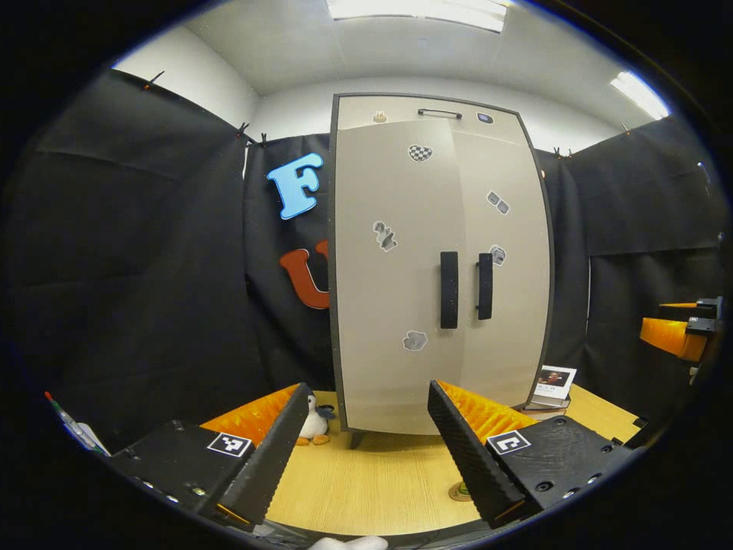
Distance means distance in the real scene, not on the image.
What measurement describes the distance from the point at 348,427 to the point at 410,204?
0.570 m

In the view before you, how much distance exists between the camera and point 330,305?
0.465 metres

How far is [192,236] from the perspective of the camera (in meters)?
0.726

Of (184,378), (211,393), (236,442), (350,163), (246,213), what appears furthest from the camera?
(246,213)

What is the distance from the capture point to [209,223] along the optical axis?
0.807 meters

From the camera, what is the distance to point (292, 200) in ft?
3.442

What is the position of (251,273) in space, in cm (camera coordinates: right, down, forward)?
(-53.1, -0.8, 105.7)

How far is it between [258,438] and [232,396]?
1.058 metres

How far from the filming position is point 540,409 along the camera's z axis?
0.508 meters

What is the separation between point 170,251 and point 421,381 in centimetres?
85.9

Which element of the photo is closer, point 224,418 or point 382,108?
point 224,418

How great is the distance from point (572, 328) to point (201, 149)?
192.4 centimetres

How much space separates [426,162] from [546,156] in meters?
1.081

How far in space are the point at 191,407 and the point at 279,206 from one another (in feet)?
3.443

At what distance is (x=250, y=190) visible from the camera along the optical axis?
1021 millimetres

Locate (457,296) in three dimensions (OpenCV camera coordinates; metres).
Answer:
(0.156, 0.041, 0.403)

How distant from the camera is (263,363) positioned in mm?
1108

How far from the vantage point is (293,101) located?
131.6cm

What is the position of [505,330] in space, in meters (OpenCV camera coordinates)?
(0.288, 0.129, 0.442)

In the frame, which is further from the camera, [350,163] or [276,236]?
[276,236]

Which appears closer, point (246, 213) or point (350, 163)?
point (350, 163)

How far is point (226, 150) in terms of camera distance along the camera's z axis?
32.35 inches

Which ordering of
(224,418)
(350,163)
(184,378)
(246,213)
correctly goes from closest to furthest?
1. (224,418)
2. (350,163)
3. (184,378)
4. (246,213)
